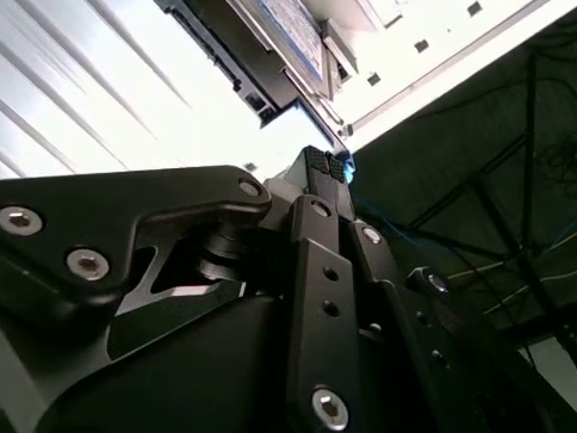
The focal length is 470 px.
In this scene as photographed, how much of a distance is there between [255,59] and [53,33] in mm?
223

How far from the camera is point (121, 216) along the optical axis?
8.4cm

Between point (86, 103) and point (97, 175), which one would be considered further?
point (86, 103)

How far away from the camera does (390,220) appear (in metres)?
1.386

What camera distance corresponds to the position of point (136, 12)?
0.321m

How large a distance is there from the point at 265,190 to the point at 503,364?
2.63 inches

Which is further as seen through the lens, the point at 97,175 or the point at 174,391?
the point at 97,175

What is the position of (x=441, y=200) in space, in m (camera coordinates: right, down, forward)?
(0.434, -0.044, 1.337)

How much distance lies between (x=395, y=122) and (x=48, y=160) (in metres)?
0.284

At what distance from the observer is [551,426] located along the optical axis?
0.087 meters

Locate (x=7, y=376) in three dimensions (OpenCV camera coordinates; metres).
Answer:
(-0.041, 0.023, 0.068)

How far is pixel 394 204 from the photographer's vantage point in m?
1.360

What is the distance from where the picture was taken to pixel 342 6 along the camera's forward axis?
0.309m

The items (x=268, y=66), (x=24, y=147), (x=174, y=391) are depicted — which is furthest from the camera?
(x=24, y=147)

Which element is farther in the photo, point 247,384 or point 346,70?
point 346,70

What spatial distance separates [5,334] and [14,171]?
383 millimetres

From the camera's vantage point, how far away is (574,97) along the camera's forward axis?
3.865 feet

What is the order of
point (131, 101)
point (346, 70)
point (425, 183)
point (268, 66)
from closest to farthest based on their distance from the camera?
point (268, 66)
point (346, 70)
point (131, 101)
point (425, 183)

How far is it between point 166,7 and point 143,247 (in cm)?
12.0

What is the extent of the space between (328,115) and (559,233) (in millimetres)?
1429

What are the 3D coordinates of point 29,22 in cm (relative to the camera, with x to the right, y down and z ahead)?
(-18.2, -13.7, 32.6)

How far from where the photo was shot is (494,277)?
58.63 inches

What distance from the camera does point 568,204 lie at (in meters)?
1.341
